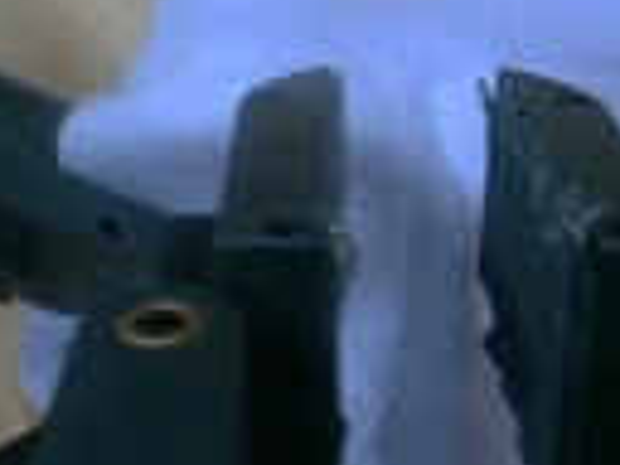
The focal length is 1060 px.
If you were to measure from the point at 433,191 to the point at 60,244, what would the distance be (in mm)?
42

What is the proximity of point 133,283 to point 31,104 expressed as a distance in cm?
3.0

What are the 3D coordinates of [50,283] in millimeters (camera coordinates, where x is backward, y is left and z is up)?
(-127, 31, -6)

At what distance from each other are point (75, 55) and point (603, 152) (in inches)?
6.31

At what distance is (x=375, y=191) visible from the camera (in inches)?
4.49

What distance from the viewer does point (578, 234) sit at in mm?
76

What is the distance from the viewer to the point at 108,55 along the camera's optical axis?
0.726 feet

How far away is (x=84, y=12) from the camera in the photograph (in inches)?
9.01

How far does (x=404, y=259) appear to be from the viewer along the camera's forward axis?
0.366 feet

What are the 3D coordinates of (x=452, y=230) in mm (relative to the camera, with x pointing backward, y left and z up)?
(-111, -15, 0)

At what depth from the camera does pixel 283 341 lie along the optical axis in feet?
0.255

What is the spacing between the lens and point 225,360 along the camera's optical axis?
69 mm

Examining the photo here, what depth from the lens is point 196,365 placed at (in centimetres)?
6.8

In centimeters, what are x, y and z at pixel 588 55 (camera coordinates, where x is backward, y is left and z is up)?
(-11.5, -3.1, 2.0)

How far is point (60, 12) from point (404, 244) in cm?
14.5

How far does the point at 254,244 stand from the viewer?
2.98 inches

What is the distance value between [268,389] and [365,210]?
0.039m
